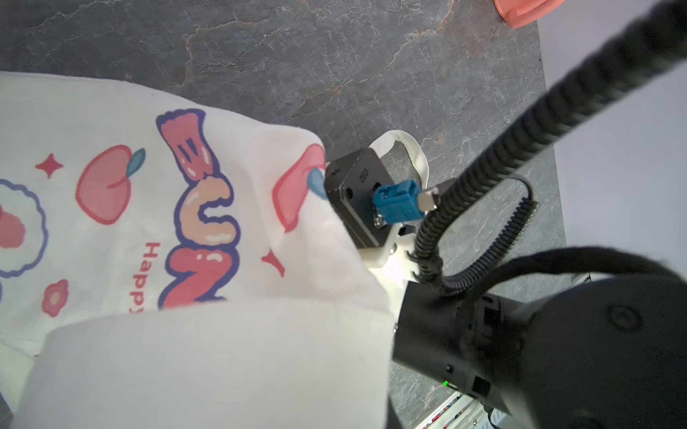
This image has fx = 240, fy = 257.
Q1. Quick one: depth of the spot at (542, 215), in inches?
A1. I'd say 20.2 inches.

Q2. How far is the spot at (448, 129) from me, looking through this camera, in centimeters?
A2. 39.7 centimeters.

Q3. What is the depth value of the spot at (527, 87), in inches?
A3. It's roughly 18.7 inches from the lens.

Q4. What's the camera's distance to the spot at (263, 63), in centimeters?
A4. Roughly 28.0 centimeters.

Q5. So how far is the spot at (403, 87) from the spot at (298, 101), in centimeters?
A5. Best guess: 16.3 centimeters.

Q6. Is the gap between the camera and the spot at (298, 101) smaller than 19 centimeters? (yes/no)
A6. No.

